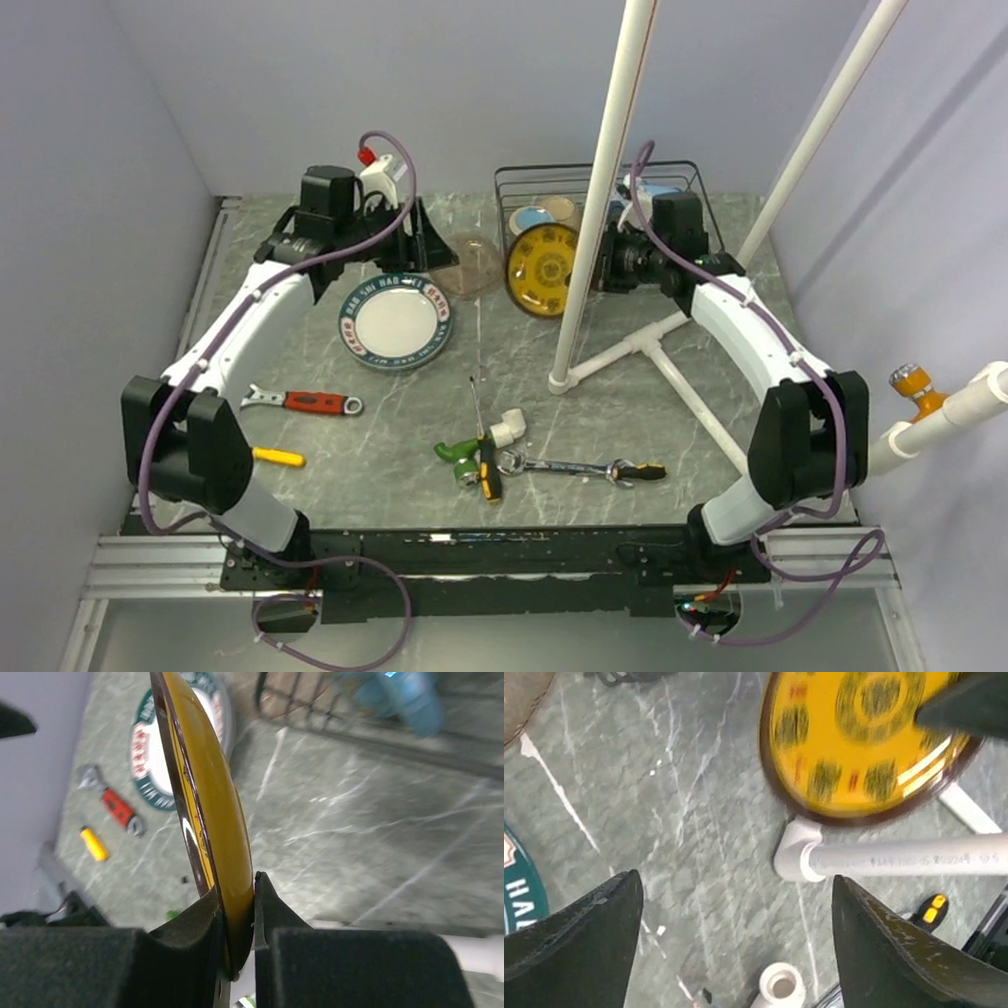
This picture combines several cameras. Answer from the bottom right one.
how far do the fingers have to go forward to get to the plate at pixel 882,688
145 mm

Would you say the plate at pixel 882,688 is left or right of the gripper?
right

